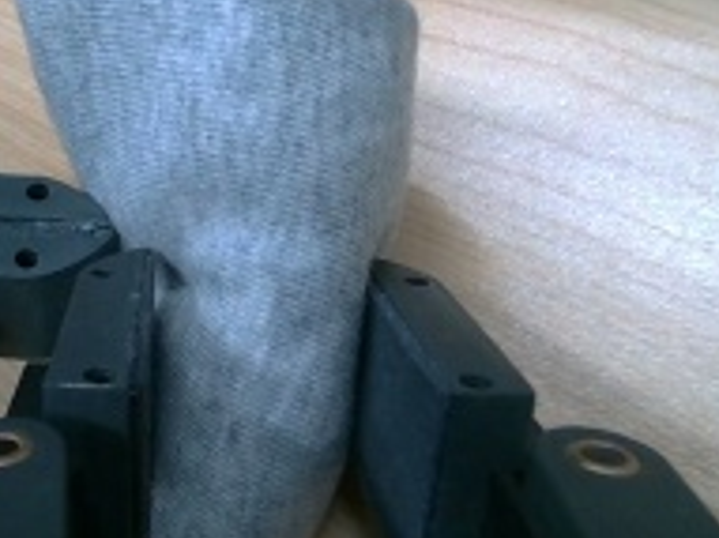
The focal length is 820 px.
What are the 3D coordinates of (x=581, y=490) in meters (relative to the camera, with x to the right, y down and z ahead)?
(0.016, 0.017, 0.066)

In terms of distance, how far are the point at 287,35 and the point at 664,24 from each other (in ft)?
0.23

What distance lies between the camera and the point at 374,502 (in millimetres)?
87

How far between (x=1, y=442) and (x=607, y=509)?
0.05 metres

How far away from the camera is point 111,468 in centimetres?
6.7

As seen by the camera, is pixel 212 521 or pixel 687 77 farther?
pixel 687 77

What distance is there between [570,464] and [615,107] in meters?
0.07

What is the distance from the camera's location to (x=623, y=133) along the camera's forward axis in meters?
0.12

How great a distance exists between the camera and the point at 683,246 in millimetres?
112

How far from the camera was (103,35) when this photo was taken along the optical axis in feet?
0.27

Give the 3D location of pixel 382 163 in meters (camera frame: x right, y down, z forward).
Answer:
(0.002, -0.011, 0.089)

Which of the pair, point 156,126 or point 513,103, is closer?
point 156,126

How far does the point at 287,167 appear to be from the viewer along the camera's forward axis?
8.0 centimetres

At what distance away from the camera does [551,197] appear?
4.74 inches

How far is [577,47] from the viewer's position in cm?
13.0

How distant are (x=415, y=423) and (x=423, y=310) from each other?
0.01m

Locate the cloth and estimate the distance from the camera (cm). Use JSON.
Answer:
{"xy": [235, 92], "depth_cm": 7.8}
